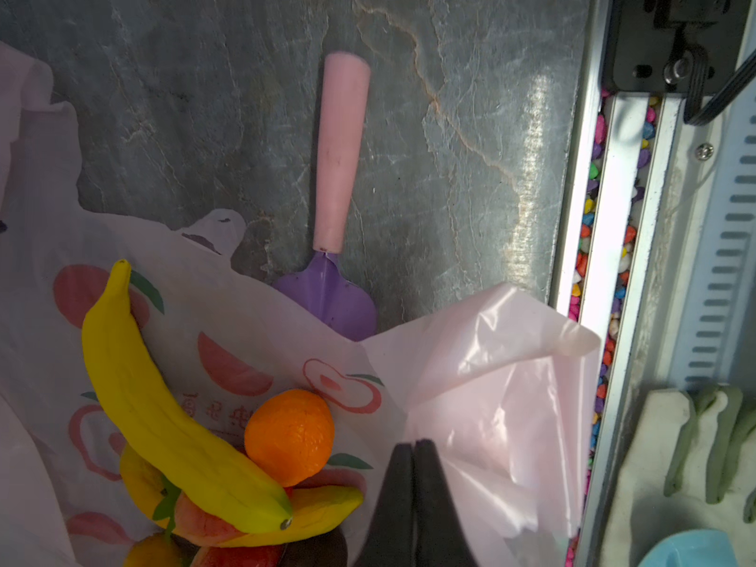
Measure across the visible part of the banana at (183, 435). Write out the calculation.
Actual size ~ 17.1 cm
Edges: (94, 304), (250, 533)
Size in the image = sqrt((250 - 94)**2 + (533 - 304)**2) = 277 px
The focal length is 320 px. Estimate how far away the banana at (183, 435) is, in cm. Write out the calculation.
Distance from the camera = focal length * actual size / size in the image = 320 * 17.1 / 277 = 19.8 cm
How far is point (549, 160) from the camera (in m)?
0.200
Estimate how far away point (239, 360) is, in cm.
23.5
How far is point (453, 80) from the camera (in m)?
0.191
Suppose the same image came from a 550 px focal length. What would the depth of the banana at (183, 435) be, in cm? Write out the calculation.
Distance from the camera = focal length * actual size / size in the image = 550 * 17.1 / 277 = 34.0 cm
